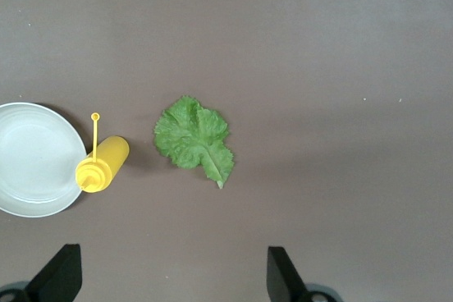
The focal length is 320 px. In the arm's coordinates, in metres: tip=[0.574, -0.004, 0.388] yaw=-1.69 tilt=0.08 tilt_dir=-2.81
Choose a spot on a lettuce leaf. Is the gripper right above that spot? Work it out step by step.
Lettuce leaf: pixel (191, 132)
Where the gripper would land: (181, 131)
Offset right in the image ≈ 0.017 m
Offset up in the image ≈ -0.002 m
Image right, in the arm's axes = (cos(yaw), sin(yaw)) = (cos(-1.69), sin(-1.69)) = (-0.119, -0.993)
Image up, in the arm's axes = (-sin(yaw), cos(yaw)) = (0.993, -0.119)
Move = offset right × image right + offset up × image up = 0.017 × (-0.119, -0.993) + (-0.002) × (0.993, -0.119) = (-0.004, -0.017) m
New position = tip + move = (0.574, -0.004) + (-0.004, -0.017) = (0.570, -0.021) m
Length of the move = √((-0.004)² + (-0.017)²) = 0.017 m
Lined up (within 0.02 m)? 0.017 < 0.02, so yes
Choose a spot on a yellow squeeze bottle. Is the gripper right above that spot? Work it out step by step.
Yellow squeeze bottle: pixel (96, 170)
Where the gripper would land: (181, 131)
Offset right in the image ≈ -0.107 m
Offset up in the image ≈ -0.024 m
Image right, in the arm's axes = (cos(yaw), sin(yaw)) = (cos(-1.69), sin(-1.69)) = (-0.119, -0.993)
Image up, in the arm's axes = (-sin(yaw), cos(yaw)) = (0.993, -0.119)
Move = offset right × image right + offset up × image up = -0.107 × (-0.119, -0.993) + (-0.024) × (0.993, -0.119) = (-0.011, 0.109) m
New position = tip + move = (0.574, -0.004) + (-0.011, 0.109) = (0.563, 0.105) m
Length of the move = √((-0.011)² + 0.109²) = 0.110 m
Lined up (within 0.02 m)? 0.110 ≥ 0.02, so no
